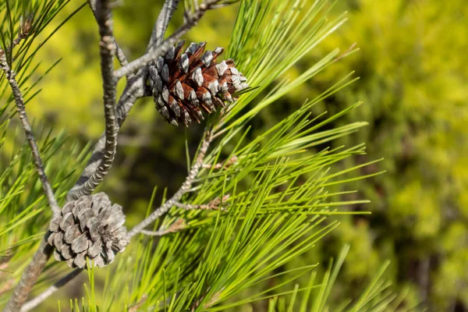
Q1. Let me know the depth of the pine cone at column 193, row 83.
A) 10.0 inches
B) 43.2 inches
C) 90.0 inches
D) 20.8 inches
A1. D) 20.8 inches

